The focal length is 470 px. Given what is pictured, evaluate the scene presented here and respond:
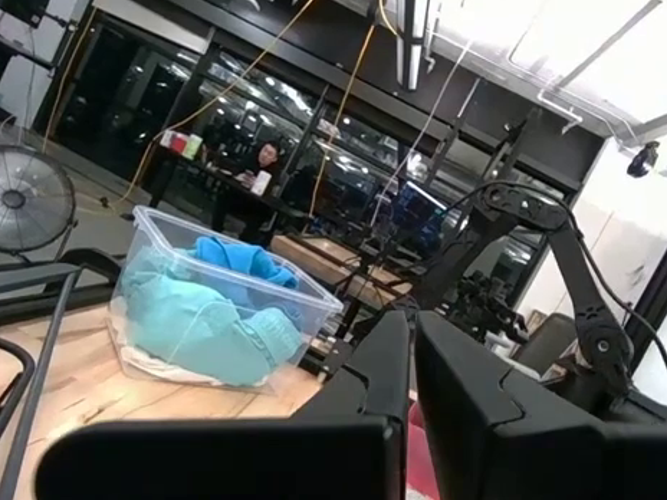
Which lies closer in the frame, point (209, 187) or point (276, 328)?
point (276, 328)

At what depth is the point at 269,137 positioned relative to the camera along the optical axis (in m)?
4.816

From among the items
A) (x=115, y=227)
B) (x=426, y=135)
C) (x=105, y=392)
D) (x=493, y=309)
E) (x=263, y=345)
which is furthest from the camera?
(x=426, y=135)

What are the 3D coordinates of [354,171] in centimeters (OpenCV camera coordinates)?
(22.2, -78.9, 470.3)

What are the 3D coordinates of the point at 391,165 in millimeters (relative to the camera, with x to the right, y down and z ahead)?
(604, -858, 4725)

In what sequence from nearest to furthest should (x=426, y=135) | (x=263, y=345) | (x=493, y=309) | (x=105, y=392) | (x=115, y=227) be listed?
(x=105, y=392) → (x=263, y=345) → (x=493, y=309) → (x=115, y=227) → (x=426, y=135)

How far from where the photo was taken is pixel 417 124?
471.8 centimetres

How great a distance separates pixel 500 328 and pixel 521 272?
292.3cm

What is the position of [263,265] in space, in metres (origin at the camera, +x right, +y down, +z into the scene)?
(-0.090, 0.020, 0.626)

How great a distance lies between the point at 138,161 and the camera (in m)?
5.005

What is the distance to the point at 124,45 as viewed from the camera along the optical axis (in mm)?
5039

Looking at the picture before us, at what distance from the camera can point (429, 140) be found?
15.463 feet

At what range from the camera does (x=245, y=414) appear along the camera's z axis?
556 millimetres

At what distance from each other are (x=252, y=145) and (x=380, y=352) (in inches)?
193.39

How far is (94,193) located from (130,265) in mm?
4576

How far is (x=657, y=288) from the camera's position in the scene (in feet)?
2.285

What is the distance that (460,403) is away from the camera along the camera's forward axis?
0.068 m

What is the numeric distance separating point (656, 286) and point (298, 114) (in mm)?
4449

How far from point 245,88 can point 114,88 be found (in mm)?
1389

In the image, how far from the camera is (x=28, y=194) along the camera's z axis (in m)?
2.577

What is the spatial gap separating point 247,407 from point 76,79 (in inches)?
220.02

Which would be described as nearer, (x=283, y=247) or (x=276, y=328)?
(x=276, y=328)

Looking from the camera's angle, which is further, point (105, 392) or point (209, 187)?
point (209, 187)
